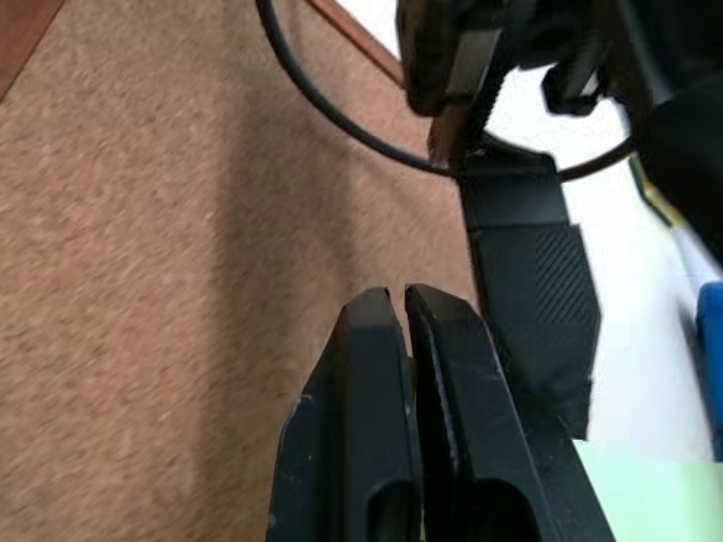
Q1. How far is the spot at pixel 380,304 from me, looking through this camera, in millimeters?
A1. About 87 millimeters.

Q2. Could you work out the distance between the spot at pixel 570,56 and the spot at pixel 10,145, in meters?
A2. About 0.126 meters.

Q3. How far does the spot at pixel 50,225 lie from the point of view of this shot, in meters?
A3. About 0.126 meters.

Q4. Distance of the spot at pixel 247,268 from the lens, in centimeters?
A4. About 16.6 centimeters.

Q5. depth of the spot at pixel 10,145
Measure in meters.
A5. About 0.126 meters.

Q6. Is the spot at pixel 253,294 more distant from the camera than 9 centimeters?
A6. Yes.

